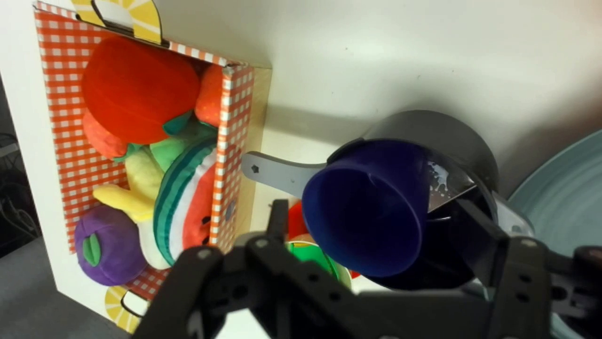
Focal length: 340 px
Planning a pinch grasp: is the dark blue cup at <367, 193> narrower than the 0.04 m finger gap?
no
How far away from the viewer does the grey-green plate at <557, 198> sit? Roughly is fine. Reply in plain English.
Approximately 0.25 m.
